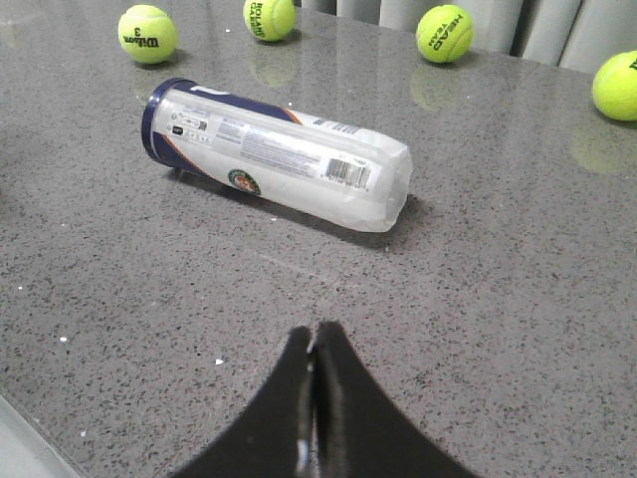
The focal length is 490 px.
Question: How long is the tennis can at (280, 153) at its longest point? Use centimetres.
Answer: Approx. 22 cm

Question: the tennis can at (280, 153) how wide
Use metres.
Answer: Approx. 0.07 m

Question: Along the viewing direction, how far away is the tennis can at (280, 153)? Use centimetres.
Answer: Approx. 36 cm

